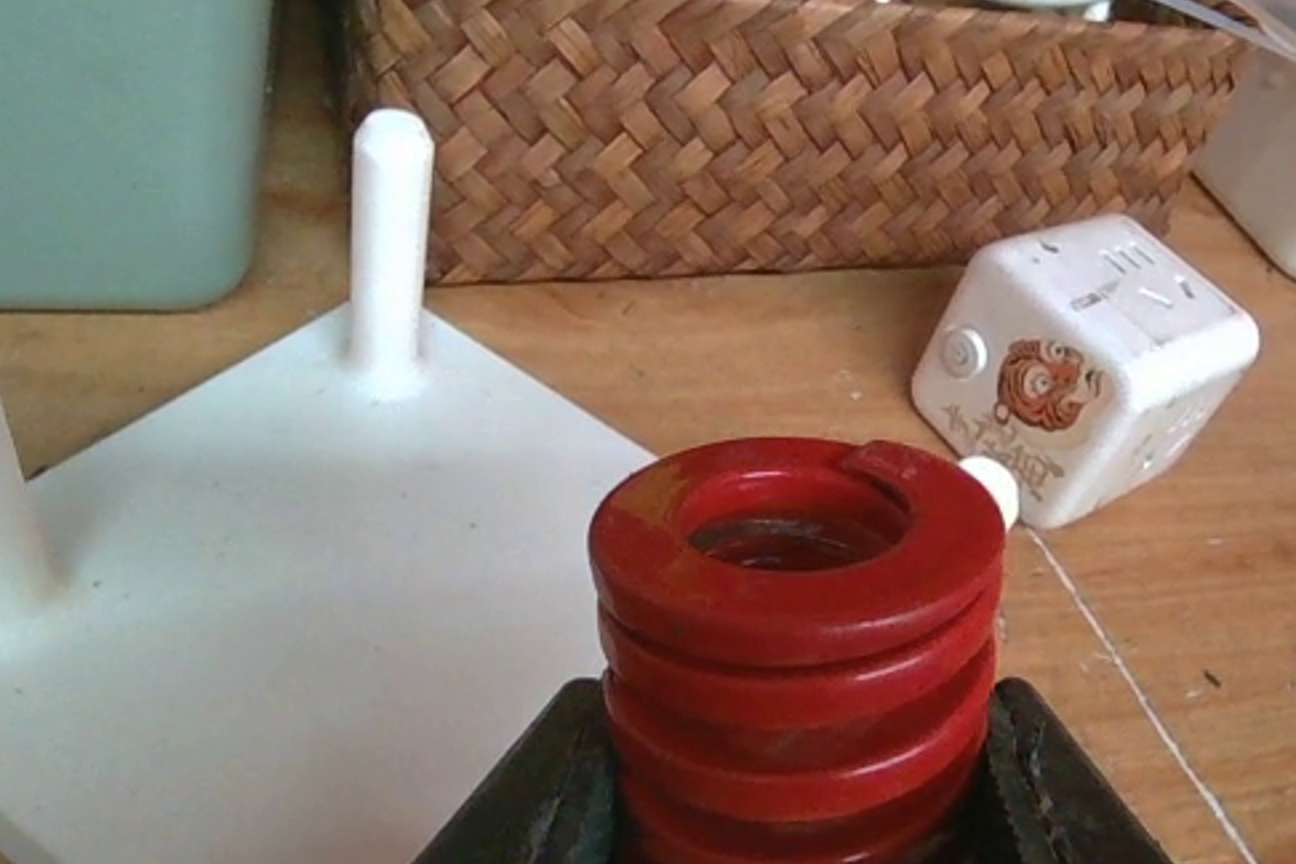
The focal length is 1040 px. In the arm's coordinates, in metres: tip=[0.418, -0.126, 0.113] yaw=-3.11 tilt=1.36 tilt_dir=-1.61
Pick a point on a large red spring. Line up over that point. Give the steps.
Large red spring: at (796, 590)
Going straight down, the gripper lands at: (801, 730)
Offset right in the image ≈ -0.009 m
Offset up in the image ≈ -0.012 m, ignoring height (the point only appears above the landing spot because of the viewpoint)
Image right, in the arm's axes = (cos(yaw), sin(yaw)) = (cos(-3.11), sin(-3.11)) = (-1.000, -0.032)
Image up, in the arm's axes = (-sin(yaw), cos(yaw)) = (0.032, -1.000)
Move = offset right × image right + offset up × image up = -0.009 × (-1.000, -0.032) + (-0.012) × (0.032, -1.000) = (0.009, 0.012) m
Goal = tip + move = (0.418, -0.126) + (0.009, 0.012) = (0.427, -0.114) m
Length of the move = √(0.009² + 0.012²) = 0.015 m
Already lined up (within 0.02 m)? 0.015 < 0.02, so yes
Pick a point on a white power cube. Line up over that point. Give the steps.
White power cube: at (1081, 353)
Going straight down, the gripper lands at: (801, 730)
Offset right in the image ≈ 0.077 m
Offset up in the image ≈ 0.133 m
Image right, in the arm's axes = (cos(yaw), sin(yaw)) = (cos(-3.11), sin(-3.11)) = (-1.000, -0.032)
Image up, in the arm's axes = (-sin(yaw), cos(yaw)) = (0.032, -1.000)
Move = offset right × image right + offset up × image up = 0.077 × (-1.000, -0.032) + 0.133 × (0.032, -1.000) = (-0.073, -0.135) m
Goal = tip + move = (0.418, -0.126) + (-0.073, -0.135) = (0.345, -0.261) m
Length of the move = √((-0.073)² + (-0.135)²) = 0.153 m
Already lined up (within 0.02 m)? 0.153 ≥ 0.02, so no
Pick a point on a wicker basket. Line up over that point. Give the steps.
Wicker basket: at (766, 124)
Going straight down, the gripper lands at: (801, 730)
Offset right in the image ≈ 0.000 m
Offset up in the image ≈ 0.188 m
Image right, in the arm's axes = (cos(yaw), sin(yaw)) = (cos(-3.11), sin(-3.11)) = (-1.000, -0.032)
Image up, in the arm's axes = (-sin(yaw), cos(yaw)) = (0.032, -1.000)
Move = offset right × image right + offset up × image up = 0.000 × (-1.000, -0.032) + 0.188 × (0.032, -1.000) = (0.006, -0.188) m
Goal = tip + move = (0.418, -0.126) + (0.006, -0.188) = (0.424, -0.314) m
Length of the move = √(0.006² + (-0.188)²) = 0.188 m
Already lined up (within 0.02 m)? 0.188 ≥ 0.02, so no
